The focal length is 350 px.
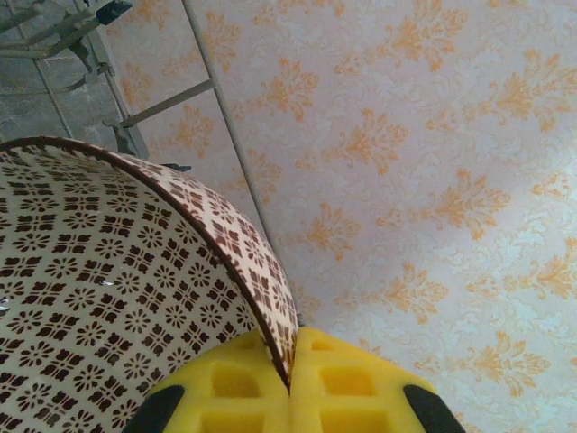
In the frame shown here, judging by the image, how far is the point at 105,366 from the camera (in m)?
0.129

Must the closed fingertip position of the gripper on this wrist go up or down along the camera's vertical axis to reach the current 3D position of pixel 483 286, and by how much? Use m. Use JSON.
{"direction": "down", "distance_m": 0.027}

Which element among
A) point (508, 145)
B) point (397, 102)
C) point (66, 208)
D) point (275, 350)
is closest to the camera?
point (275, 350)

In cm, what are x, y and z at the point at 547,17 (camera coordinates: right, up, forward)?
(17.8, 13.7, 24.4)

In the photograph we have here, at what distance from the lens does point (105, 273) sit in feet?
0.429

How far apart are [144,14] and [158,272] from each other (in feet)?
1.202

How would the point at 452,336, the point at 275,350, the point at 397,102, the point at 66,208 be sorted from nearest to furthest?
the point at 275,350 < the point at 66,208 < the point at 397,102 < the point at 452,336

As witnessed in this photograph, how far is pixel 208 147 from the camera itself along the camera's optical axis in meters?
0.385

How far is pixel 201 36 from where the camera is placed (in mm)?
354

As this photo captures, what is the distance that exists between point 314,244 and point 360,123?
0.126 meters

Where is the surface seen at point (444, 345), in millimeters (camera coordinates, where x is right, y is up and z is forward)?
(140, -121, 321)

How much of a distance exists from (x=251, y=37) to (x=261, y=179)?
0.137m

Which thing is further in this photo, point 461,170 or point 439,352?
point 439,352

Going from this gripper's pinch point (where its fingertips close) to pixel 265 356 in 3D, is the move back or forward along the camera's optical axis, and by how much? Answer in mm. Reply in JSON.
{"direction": "back", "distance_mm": 19}

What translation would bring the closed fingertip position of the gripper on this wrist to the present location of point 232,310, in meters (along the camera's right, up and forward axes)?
(-0.021, 0.001, 0.029)

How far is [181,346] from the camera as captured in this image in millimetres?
129

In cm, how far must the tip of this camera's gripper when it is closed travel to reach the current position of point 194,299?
5.1

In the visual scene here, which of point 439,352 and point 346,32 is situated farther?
point 439,352

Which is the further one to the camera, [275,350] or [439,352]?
[439,352]

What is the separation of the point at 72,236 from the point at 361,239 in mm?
255

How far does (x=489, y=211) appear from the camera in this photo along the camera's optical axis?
284mm

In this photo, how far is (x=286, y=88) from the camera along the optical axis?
334mm

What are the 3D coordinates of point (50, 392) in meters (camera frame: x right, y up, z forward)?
(-0.085, -0.063, 0.123)

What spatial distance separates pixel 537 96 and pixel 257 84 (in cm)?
23.6

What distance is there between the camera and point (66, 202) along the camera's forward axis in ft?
0.371

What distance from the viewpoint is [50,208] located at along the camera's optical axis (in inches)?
4.48

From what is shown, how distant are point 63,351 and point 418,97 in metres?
0.287
